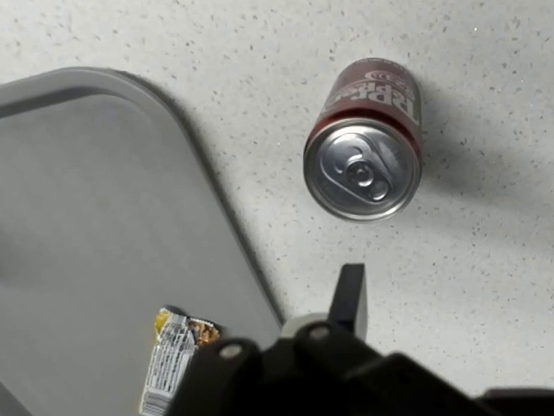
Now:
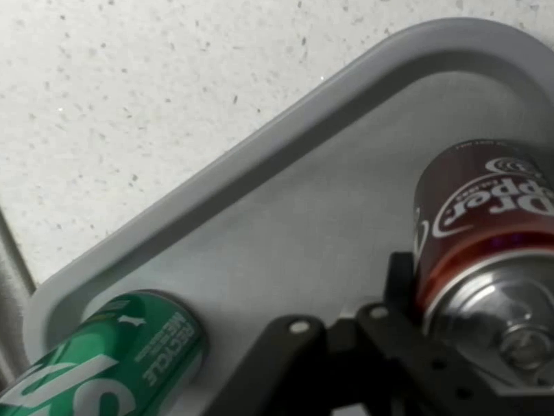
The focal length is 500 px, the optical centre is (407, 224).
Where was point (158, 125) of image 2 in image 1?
out of view
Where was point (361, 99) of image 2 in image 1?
[49, 97]
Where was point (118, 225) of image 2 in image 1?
out of view
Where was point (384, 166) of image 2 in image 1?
[71, 139]
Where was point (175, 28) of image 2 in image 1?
out of view
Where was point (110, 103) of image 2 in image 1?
out of view
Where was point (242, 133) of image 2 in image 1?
out of view
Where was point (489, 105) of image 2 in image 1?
[142, 124]
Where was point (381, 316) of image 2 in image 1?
on the gripper
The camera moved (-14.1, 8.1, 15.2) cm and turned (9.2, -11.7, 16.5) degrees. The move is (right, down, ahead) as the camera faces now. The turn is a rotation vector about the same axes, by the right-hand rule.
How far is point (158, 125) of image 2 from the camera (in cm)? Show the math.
Same point in image 1: out of view, so can't triangulate
Depth by eye ≈ 22.5 cm
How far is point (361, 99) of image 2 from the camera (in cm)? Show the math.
Same point in image 1: (49, 97)
Lens distortion: small
Corrected for the turn = (49, 97) rotated by (-9.2, 11.7, -16.5) degrees = (180, 268)
Shift in x = 180 − 361 = -181 px
Pixels from centre = 180 − 407 = -227 px
Depth = (focal length × move right − pixels from centre × move ahead) / shift = (500 × (-14.1) − (-227) × 15.2) / (-181) = (-7050 − (-3450.4)) / (-181) = -3599.6 / (-181) = 19.9 cm
